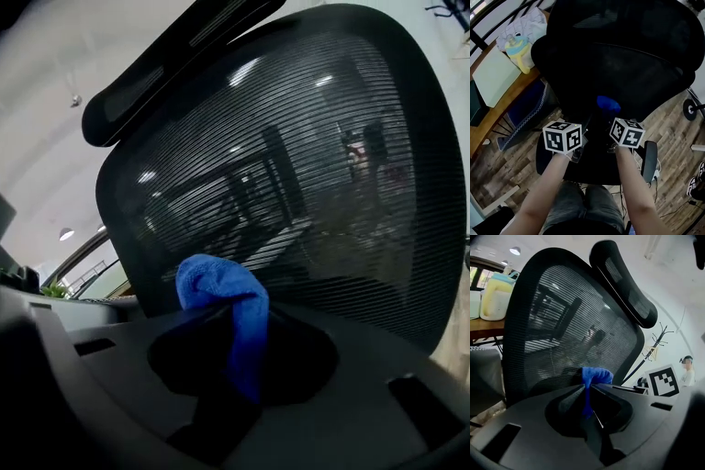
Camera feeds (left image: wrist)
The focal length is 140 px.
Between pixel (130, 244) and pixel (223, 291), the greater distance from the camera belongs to pixel (130, 244).
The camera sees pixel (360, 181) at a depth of 9.2cm.
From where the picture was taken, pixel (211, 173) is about 14.9cm away.
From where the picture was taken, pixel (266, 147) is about 12.1cm away.
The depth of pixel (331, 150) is 9.5cm.
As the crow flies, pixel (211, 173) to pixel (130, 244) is 20.3cm.
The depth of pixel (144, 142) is 16.7cm.
